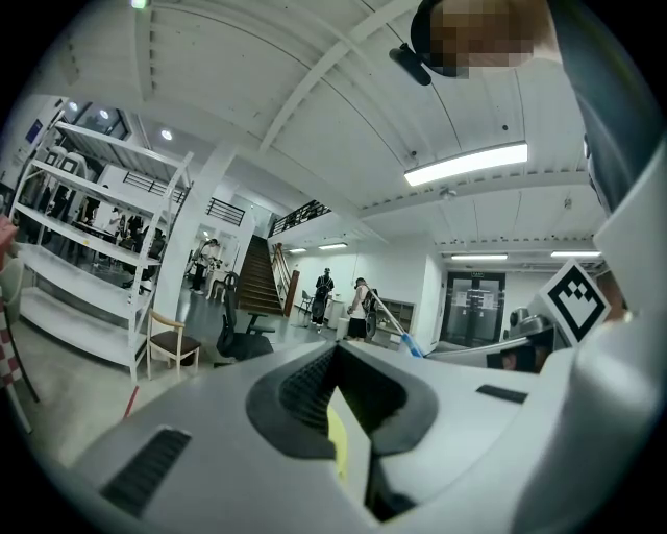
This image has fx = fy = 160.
The z-distance from the camera to pixel (196, 284) is 3.21 m.
The z-distance from the camera to pixel (304, 336) is 2.63 m.
The z-distance from the camera to pixel (449, 258) is 3.81 m.
The z-distance from the camera to pixel (339, 267) is 4.53 m.
The z-distance from the camera to pixel (286, 122) is 1.34 m.
